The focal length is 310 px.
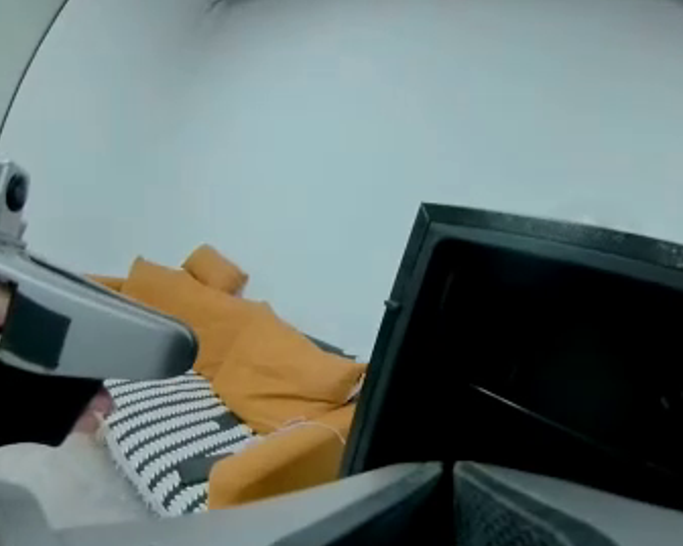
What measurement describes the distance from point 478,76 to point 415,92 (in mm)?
246

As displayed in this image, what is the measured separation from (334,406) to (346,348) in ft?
0.881

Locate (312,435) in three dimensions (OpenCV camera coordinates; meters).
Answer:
(-0.092, 0.404, 0.730)

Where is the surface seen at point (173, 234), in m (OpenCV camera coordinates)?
(-0.994, -0.237, 1.840)

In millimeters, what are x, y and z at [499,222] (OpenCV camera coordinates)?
(124, -44, 224)

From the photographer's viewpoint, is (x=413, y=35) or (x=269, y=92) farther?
(x=269, y=92)

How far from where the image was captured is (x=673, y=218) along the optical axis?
1.841 feet

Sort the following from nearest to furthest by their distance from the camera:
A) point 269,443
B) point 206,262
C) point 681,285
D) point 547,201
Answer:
point 681,285 → point 269,443 → point 547,201 → point 206,262

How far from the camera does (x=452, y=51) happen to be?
1048 mm

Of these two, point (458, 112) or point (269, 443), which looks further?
point (458, 112)

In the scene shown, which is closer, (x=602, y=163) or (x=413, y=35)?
(x=602, y=163)

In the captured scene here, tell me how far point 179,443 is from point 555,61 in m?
1.705

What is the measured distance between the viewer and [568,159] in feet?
2.527

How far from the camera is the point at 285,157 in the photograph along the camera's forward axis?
1413 mm

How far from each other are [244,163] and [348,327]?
0.999m

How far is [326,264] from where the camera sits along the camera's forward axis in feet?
4.003

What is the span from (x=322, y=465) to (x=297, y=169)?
1.142 meters

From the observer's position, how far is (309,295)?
4.111 ft

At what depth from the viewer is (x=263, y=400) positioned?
0.948 m

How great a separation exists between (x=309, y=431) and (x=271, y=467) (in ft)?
0.591

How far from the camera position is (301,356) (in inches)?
40.39

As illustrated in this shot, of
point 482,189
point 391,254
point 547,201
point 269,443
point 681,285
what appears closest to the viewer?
point 681,285

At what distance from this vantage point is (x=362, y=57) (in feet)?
4.167
